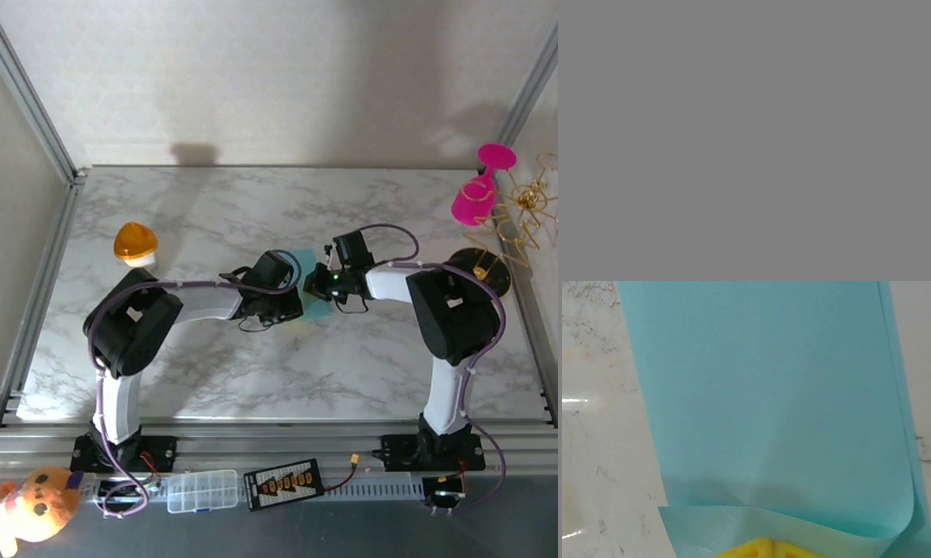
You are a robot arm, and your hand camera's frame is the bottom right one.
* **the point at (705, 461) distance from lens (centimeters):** 11.2
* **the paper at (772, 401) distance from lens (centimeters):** 8.7
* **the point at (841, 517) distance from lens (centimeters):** 7.5
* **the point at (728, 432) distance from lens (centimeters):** 10.1
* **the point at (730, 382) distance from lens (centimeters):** 9.8
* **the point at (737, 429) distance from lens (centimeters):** 9.8
